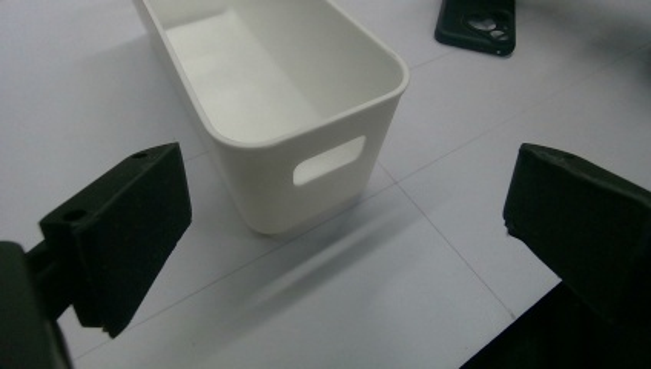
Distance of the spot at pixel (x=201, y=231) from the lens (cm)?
The camera is 20.9 centimeters from the spot at pixel (x=201, y=231).
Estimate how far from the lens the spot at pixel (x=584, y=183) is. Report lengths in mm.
Depth: 69 millimeters.
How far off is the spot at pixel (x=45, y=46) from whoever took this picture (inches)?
11.9 inches or so.
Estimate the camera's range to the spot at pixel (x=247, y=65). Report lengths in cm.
Close to 29.9 centimeters.
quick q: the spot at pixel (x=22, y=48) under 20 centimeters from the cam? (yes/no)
No.
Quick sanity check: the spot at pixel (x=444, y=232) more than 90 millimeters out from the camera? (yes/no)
Yes.
